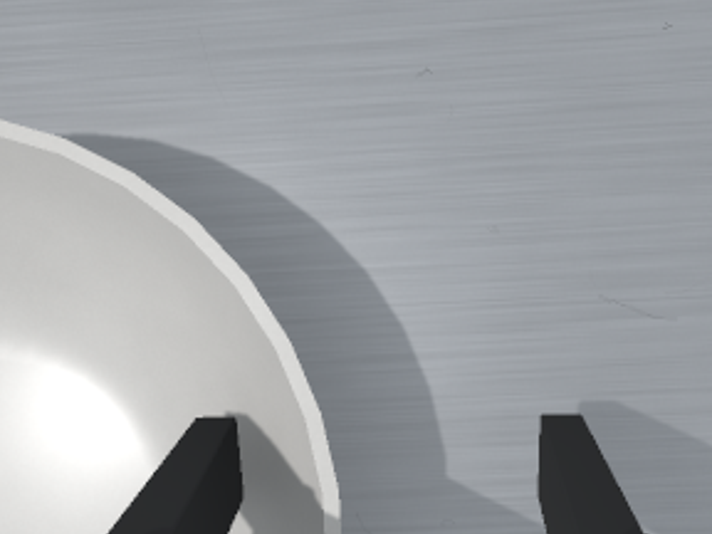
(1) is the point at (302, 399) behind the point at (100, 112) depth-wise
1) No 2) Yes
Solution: 1
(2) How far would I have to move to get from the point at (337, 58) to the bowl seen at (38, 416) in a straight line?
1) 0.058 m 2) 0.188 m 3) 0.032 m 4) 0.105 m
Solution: 4
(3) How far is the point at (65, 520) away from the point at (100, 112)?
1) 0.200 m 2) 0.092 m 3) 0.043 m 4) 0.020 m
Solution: 2
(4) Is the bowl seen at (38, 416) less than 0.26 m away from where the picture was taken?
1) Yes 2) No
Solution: 1
